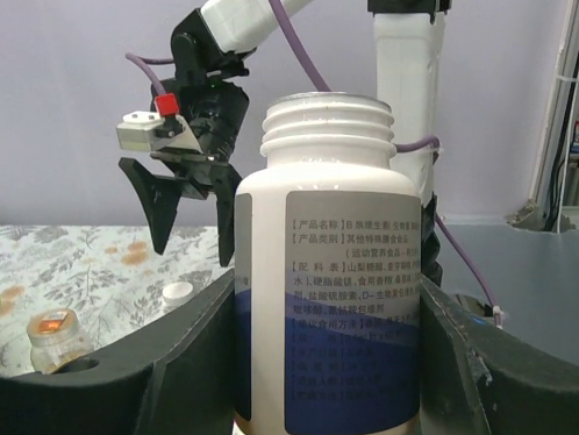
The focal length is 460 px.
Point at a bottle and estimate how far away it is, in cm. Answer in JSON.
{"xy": [330, 230], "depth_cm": 10.2}
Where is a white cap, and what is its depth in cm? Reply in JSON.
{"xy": [177, 292], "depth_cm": 59.6}
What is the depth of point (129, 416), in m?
0.063
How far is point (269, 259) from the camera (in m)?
0.105
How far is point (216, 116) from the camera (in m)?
0.517
